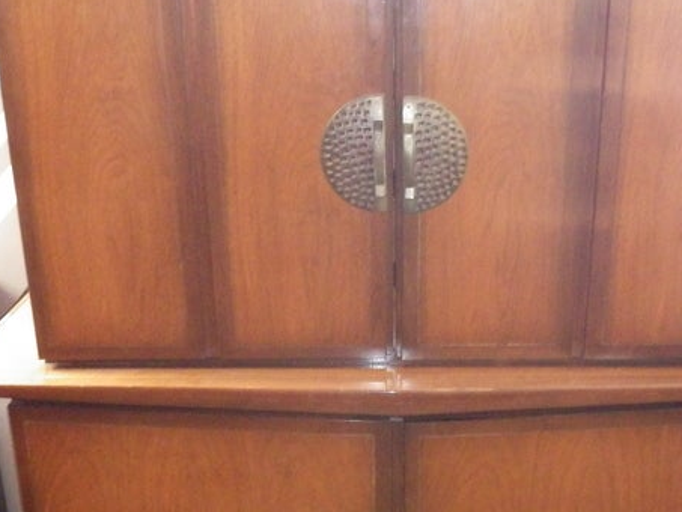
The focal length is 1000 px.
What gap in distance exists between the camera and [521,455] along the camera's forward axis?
170 centimetres

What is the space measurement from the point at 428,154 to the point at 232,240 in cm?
35

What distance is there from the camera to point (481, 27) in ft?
4.99

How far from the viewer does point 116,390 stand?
1.68 m

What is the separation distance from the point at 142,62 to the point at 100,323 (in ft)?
1.47

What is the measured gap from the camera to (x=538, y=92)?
155 centimetres

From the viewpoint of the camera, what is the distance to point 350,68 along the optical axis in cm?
155

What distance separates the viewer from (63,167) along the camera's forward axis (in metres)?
1.63

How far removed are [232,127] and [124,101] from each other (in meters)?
0.17

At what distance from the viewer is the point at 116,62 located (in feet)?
5.16

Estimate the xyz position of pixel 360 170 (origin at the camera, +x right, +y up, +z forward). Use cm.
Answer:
(3, 13, 160)

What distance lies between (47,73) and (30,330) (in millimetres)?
549

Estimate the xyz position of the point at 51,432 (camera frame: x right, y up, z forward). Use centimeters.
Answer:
(-50, -30, 173)

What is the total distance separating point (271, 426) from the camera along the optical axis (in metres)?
1.70

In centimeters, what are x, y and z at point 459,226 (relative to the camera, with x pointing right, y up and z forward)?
(19, 5, 162)

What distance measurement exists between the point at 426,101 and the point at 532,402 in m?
0.52

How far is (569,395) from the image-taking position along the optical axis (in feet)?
5.33

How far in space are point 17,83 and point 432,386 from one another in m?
0.81
